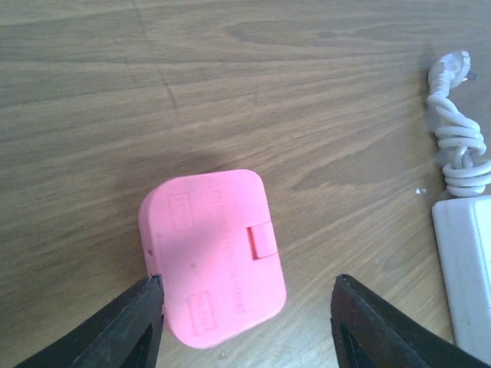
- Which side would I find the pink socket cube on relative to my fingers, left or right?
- Left
